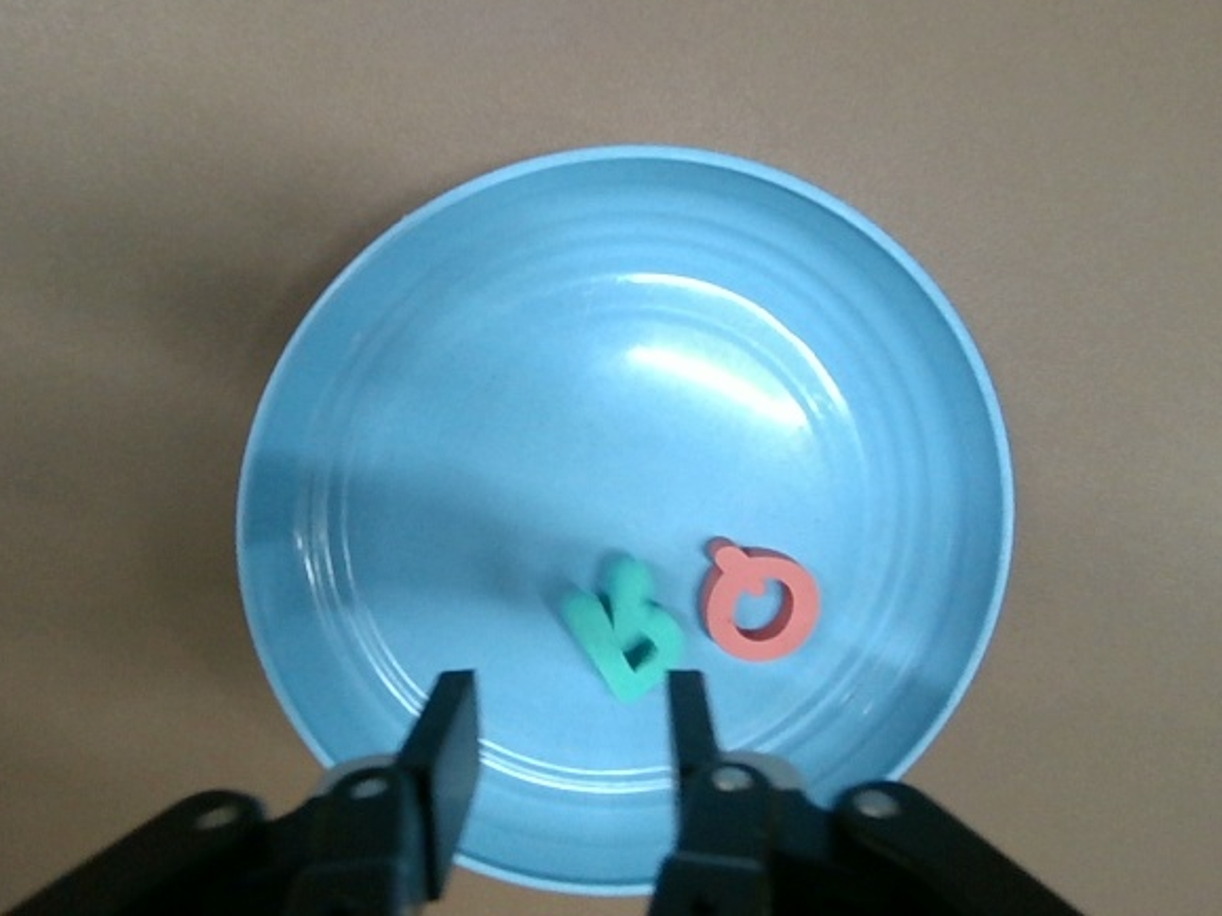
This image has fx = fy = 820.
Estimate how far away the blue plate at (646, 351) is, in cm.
20.5
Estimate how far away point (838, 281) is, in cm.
21.1
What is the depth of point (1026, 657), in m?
0.249
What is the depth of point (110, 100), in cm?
19.8
